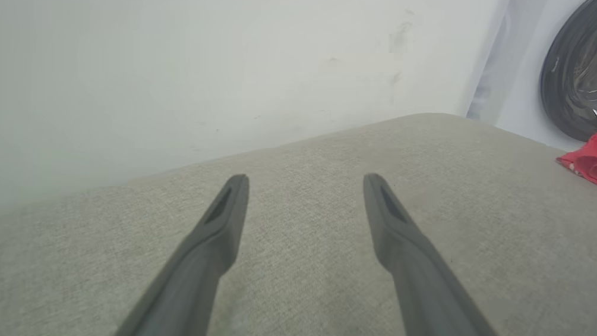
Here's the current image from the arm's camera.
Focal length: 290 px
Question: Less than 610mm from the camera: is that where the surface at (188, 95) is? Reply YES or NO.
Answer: YES

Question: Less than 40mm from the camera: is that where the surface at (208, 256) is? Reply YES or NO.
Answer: NO

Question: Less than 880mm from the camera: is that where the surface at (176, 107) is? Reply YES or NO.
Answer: YES

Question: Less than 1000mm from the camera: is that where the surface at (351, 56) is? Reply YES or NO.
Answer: YES

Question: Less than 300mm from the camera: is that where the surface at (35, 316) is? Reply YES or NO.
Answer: YES

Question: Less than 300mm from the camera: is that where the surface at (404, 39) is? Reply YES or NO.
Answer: NO

